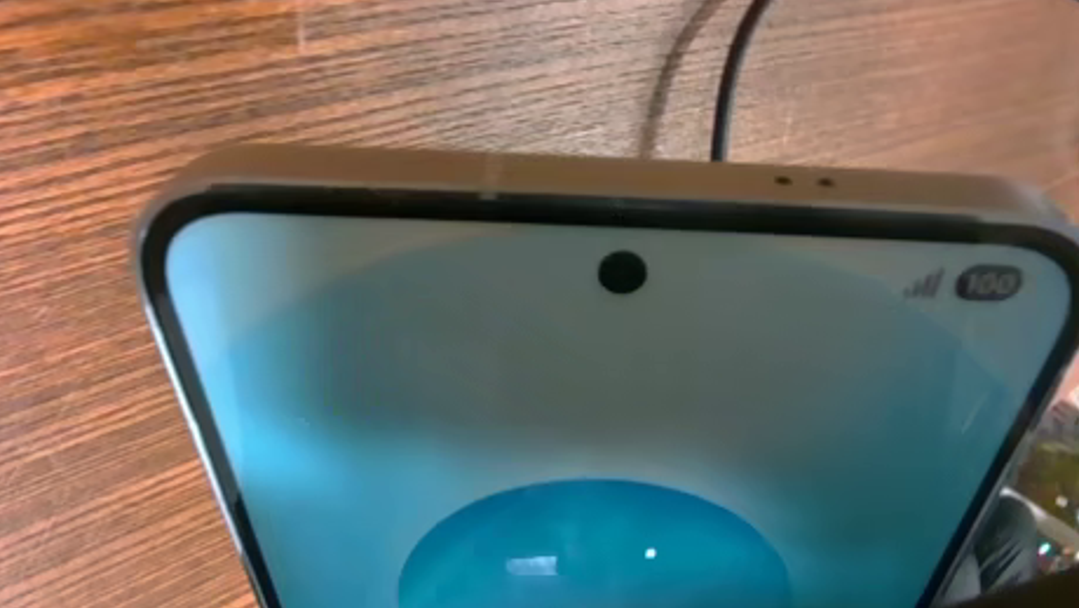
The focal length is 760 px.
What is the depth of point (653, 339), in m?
0.060
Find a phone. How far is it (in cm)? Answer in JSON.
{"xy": [615, 400], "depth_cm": 6.4}
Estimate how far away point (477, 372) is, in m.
0.062
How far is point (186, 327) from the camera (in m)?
0.061
